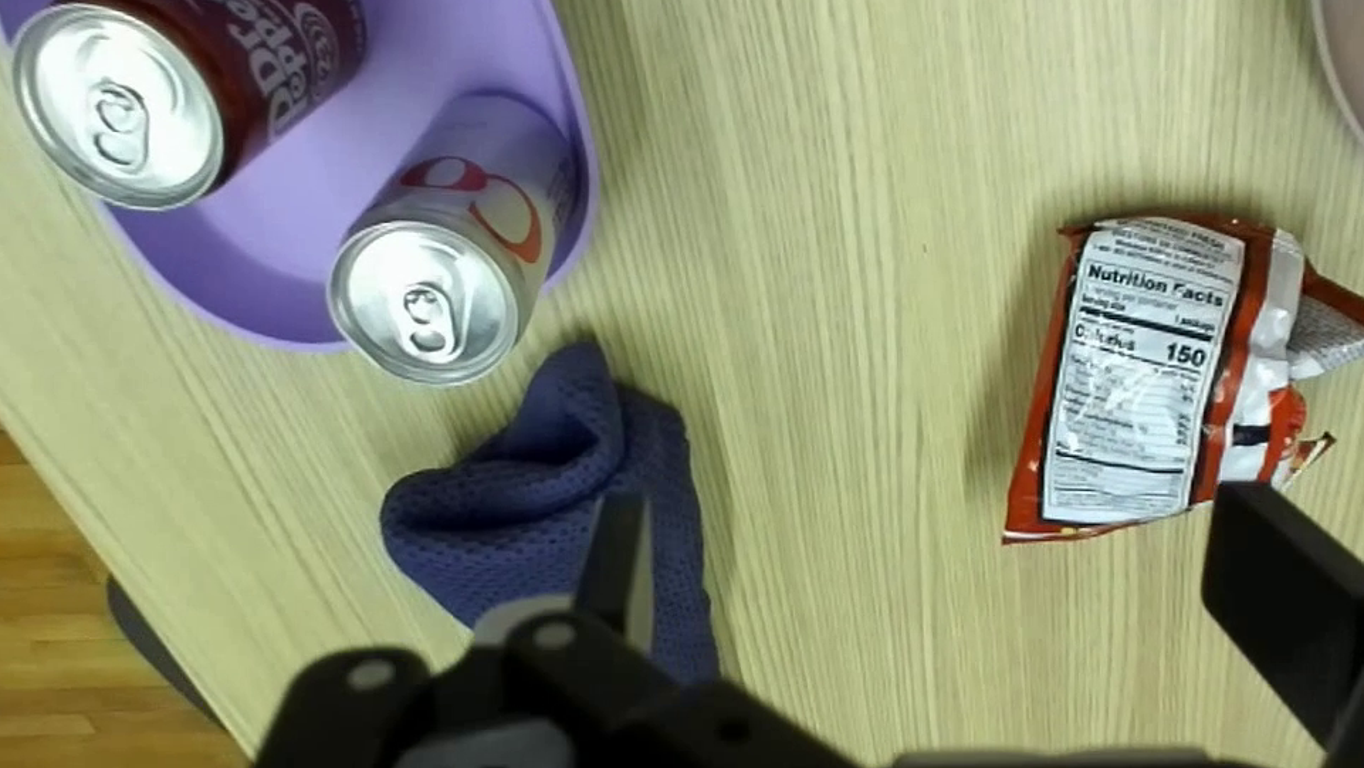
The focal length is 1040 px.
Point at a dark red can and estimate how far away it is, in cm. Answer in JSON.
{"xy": [199, 60], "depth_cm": 26.3}
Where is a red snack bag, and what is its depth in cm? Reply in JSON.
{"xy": [1137, 382], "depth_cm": 35.9}
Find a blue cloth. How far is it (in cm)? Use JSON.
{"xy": [514, 544], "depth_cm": 40.4}
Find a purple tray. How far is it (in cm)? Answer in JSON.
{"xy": [456, 27], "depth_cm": 35.4}
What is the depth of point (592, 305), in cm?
41.3
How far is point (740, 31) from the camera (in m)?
0.349
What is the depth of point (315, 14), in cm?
31.5
